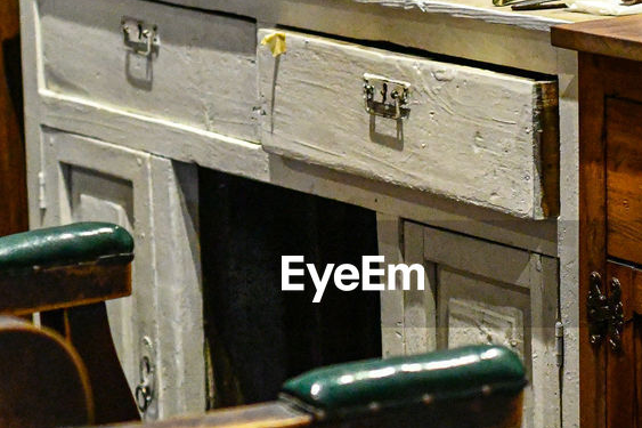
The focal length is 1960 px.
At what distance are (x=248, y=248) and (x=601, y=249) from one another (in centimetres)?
101

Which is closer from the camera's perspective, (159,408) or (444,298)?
(444,298)

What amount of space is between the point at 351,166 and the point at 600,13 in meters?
0.48

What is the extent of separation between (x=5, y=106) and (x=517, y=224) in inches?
50.3

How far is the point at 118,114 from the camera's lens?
310 cm

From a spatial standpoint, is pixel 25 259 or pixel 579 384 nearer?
pixel 25 259

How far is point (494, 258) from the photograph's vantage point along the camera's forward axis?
2476 millimetres

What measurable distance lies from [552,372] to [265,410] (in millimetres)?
1052

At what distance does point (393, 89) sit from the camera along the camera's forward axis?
2.54m

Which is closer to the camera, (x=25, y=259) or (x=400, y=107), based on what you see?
(x=25, y=259)

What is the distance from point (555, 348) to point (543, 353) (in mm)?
25

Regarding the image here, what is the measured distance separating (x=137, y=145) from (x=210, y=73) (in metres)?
0.24

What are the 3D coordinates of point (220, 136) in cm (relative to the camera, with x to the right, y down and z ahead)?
(-15, -11, 290)

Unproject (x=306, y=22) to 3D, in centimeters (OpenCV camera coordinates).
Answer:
(-2, -26, 269)

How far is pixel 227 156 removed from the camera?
9.48 ft

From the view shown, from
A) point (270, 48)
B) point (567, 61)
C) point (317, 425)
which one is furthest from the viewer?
point (270, 48)

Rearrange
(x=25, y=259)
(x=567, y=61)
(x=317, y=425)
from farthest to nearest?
(x=567, y=61)
(x=25, y=259)
(x=317, y=425)

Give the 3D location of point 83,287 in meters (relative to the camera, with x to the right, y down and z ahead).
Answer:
(-0.22, 0.07, 1.81)

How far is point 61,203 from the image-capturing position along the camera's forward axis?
329 centimetres

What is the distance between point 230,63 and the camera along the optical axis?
2.86 metres

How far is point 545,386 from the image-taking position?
7.95ft

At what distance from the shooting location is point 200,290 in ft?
10.1

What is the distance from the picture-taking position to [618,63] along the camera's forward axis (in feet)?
7.14
